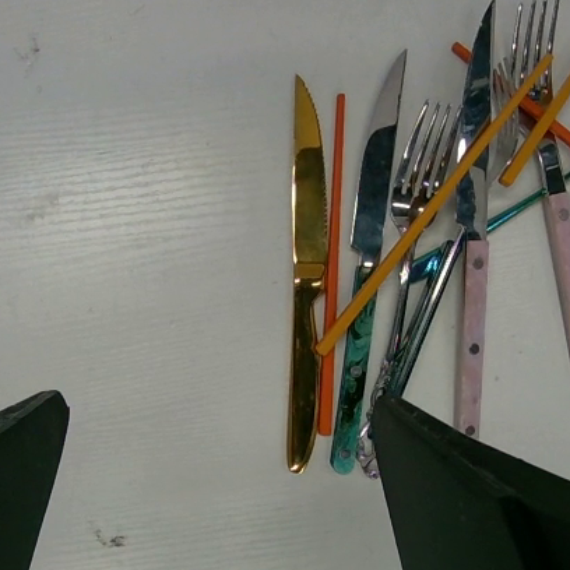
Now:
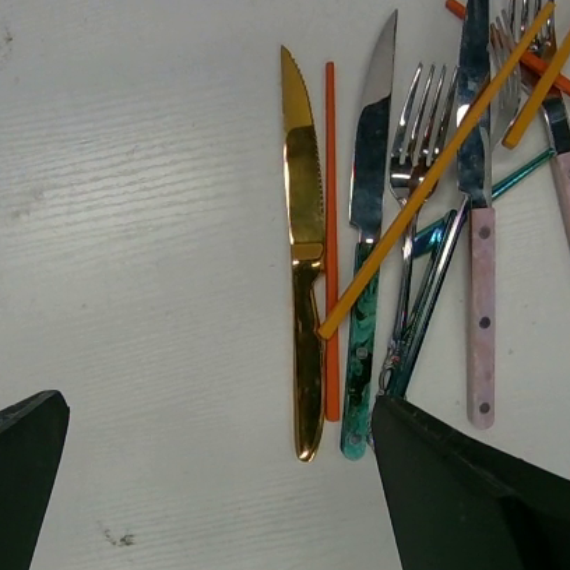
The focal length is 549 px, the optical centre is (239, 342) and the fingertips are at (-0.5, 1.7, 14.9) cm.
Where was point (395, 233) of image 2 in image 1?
[393, 258]
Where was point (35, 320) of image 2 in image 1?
[41, 321]
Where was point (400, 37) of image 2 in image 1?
[408, 75]
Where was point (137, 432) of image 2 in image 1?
[134, 436]
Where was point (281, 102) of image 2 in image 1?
[293, 128]
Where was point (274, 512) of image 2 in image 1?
[263, 520]
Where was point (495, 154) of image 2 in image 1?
[491, 190]
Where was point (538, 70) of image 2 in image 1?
[535, 115]
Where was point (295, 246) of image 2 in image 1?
[298, 265]
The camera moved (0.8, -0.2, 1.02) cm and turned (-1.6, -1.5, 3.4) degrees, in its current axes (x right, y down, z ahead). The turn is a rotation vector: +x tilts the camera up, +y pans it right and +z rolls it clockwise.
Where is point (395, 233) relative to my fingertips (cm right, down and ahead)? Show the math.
In image 1: (393, 258)
Lens distortion: small
Without the rotation = (393, 258) rotated by (1.6, 1.5, -3.4) degrees = (404, 232)
Parallax in x = 404 - 395 = 9 px, too small to triangulate
Depth by eye: about 27.3 cm
Right of the camera = (x - centre x) * depth / focal length = (395 - 239) * 27.3 / 549 = 7.8 cm
Down from the camera = (y - centre y) * depth / focal length = (233 - 342) * 27.3 / 549 = -5.4 cm
From the fingertips = (right, down, depth) - fingertips = (7.8, -5.4, 27.3) - (-0.5, 1.7, 14.9) = (8.3, -7.1, 12.4) cm
Is that point where the fingertips would close? no
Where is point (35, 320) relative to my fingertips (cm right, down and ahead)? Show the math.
In image 1: (41, 321)
Lens distortion: small
Without the rotation = (41, 321) rotated by (1.6, 1.5, -3.4) degrees = (56, 317)
Parallax in x = 56 - 35 = 21 px
Pixels from centre = 56 - 239 = -183 px
Depth = (focal length * move right - pixels from centre * move ahead) / parallax = (549 * 0.8 - (-183) * 1.02) / 21 = (439.2 - (-186.66)) / 21 = 625.86 / 21 = 29.8 cm
Right of the camera = (x - centre x) * depth / focal length = (35 - 239) * 29.8 / 549 = -11.1 cm
Down from the camera = (y - centre y) * depth / focal length = (320 - 342) * 29.8 / 549 = -1.2 cm
From the fingertips = (right, down, depth) - fingertips = (-11.1, -1.2, 29.8) - (-0.5, 1.7, 14.9) = (-10.6, -2.9, 14.9) cm
Is that point where the fingertips would close? no
